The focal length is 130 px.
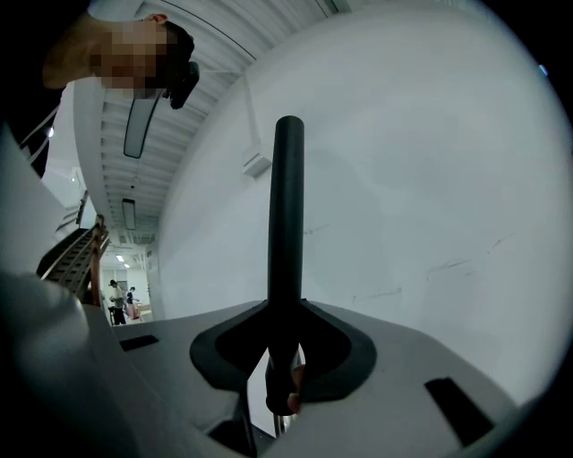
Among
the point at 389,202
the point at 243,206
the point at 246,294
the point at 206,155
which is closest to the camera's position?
the point at 389,202

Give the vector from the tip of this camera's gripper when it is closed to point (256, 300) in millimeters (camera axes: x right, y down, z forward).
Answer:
(-80, 146, 247)

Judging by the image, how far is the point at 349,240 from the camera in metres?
0.233

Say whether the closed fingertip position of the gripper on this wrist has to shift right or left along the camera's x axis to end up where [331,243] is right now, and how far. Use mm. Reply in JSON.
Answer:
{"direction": "right", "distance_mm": 93}

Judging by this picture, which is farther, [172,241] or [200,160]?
[172,241]

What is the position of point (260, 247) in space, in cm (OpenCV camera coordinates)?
(-7.4, 4.7, 36.1)

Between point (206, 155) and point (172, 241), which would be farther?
point (172, 241)

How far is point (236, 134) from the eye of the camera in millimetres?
526

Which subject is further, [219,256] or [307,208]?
[219,256]

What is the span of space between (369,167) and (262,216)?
27.9cm

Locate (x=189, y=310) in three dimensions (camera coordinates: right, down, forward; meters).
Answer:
(-0.669, 0.552, 0.722)

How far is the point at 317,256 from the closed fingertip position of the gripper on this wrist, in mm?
174

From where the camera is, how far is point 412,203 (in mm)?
174

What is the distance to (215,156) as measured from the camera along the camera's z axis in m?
0.638

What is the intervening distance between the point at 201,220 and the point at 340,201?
668 mm

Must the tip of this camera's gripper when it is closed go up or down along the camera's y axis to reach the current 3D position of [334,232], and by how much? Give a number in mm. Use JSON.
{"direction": "up", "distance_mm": 49}

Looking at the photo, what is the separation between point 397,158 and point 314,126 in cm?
21.7

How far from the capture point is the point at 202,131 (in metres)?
0.967

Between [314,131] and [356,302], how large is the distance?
1.290 feet

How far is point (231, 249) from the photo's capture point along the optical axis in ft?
1.451

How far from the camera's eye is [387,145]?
0.198 metres

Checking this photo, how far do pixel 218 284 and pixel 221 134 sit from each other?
0.802 m

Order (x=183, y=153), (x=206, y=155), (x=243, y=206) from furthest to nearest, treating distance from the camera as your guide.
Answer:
(x=183, y=153) > (x=206, y=155) > (x=243, y=206)

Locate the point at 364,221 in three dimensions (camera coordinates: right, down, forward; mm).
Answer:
(137, -16, 220)

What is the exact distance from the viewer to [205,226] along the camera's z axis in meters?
0.594

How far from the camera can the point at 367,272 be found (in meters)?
0.208

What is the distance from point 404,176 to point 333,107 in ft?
0.827
